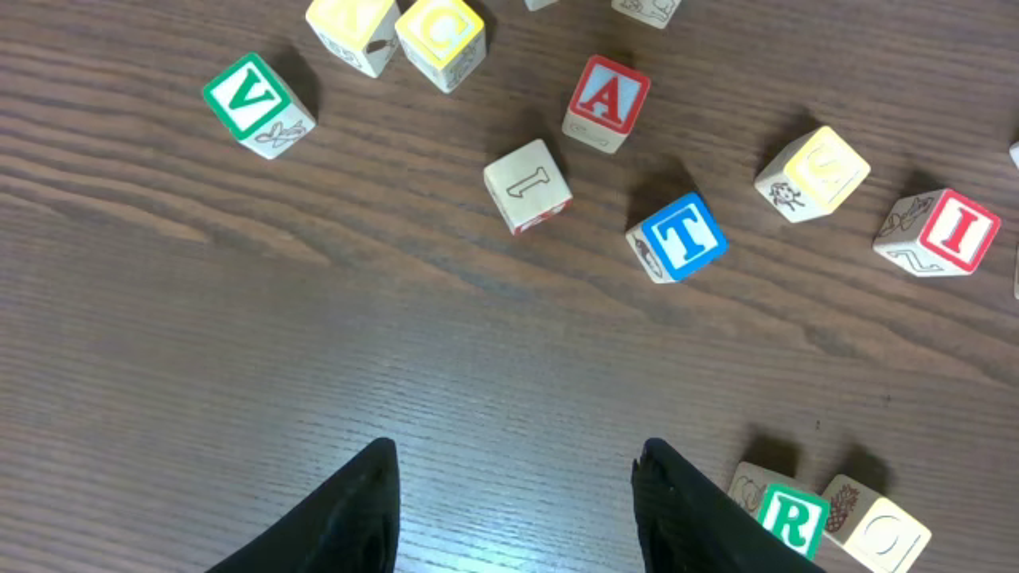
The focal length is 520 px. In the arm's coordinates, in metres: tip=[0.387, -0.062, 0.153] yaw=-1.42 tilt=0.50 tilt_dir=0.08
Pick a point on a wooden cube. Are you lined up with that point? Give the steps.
Wooden cube: at (526, 182)
Going straight down, the gripper lands at: (498, 370)
Error right in the image: about 0.011 m
Error up in the image: about 0.085 m
Image right, in the arm's axes = (cos(yaw), sin(yaw)) = (cos(-1.42), sin(-1.42)) = (0.150, -0.989)
Image up, in the arm's axes = (-sin(yaw), cos(yaw)) = (0.989, 0.150)
Move = error right * image right + error up * image up = 0.011 * (0.150, -0.989) + 0.085 * (0.989, 0.150) = (0.086, 0.002) m
Goal = tip + move = (0.387, -0.062) + (0.086, 0.002) = (0.473, -0.060) m
Distance to move = sqrt(0.086^2 + 0.002^2) = 0.086 m
Lined up (within 0.02 m)? 0.086 >= 0.02, so no
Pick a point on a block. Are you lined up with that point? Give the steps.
Block: at (257, 105)
Going straight down, the gripper lands at: (498, 370)
Error right in the image: about -0.108 m
Error up in the image: about 0.117 m
Image right, in the arm's axes = (cos(yaw), sin(yaw)) = (cos(-1.42), sin(-1.42)) = (0.150, -0.989)
Image up, in the arm's axes = (-sin(yaw), cos(yaw)) = (0.989, 0.150)
Move = error right * image right + error up * image up = -0.108 * (0.150, -0.989) + 0.117 * (0.989, 0.150) = (0.100, 0.124) m
Goal = tip + move = (0.387, -0.062) + (0.100, 0.124) = (0.487, 0.062) m
Distance to move = sqrt(0.100^2 + 0.124^2) = 0.159 m
Lined up (within 0.02 m)? 0.159 >= 0.02, so no
